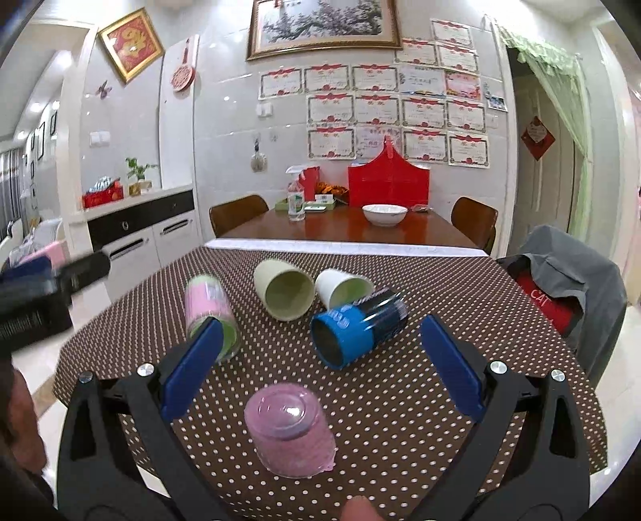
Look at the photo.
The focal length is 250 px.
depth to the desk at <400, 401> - 21.6cm.
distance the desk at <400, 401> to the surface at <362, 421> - 4.8cm.
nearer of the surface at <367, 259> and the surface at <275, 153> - The surface at <367, 259>.
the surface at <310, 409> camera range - 14.7cm.
